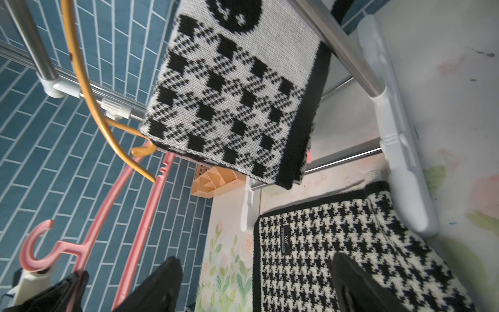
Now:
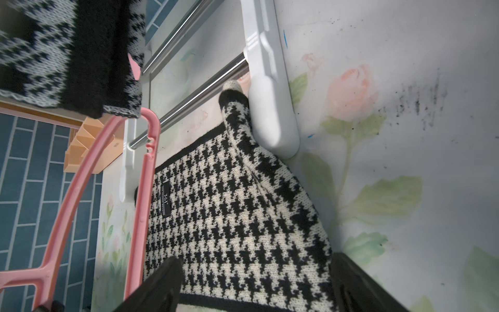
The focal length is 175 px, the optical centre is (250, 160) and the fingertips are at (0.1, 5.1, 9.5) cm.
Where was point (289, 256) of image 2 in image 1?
out of view
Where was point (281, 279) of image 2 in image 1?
out of view
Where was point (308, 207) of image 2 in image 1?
[464, 294]
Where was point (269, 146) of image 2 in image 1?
[415, 230]
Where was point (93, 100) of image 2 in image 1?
[289, 178]
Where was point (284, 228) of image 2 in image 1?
[434, 305]
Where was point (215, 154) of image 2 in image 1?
[342, 216]
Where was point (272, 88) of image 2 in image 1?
[416, 182]
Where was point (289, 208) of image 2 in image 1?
[442, 290]
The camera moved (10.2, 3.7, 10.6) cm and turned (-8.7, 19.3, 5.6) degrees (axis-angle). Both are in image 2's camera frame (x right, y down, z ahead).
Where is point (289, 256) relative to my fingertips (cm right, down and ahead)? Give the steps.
In image 1: out of view, so can't triangulate
Depth by eye: about 15.8 cm
Right of the camera: about 3.5 cm
Down from the camera: about 8.1 cm
From the fingertips = (right, down, depth) - fingertips = (3.5, 8.1, 15.8) - (0.1, 5.1, 9.5) = (3.4, 3.0, 6.3) cm
Is that point where the fingertips would close? no
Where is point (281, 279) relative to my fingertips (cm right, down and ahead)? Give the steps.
In image 1: out of view, so can't triangulate
Depth by eye: about 16.3 cm
Right of the camera: about 2.8 cm
Down from the camera: about 10.3 cm
From the fingertips = (right, down, depth) - fingertips = (2.8, 10.3, 16.3) - (0.1, 5.1, 9.5) = (2.7, 5.2, 6.8) cm
Is that point where the fingertips would close? no
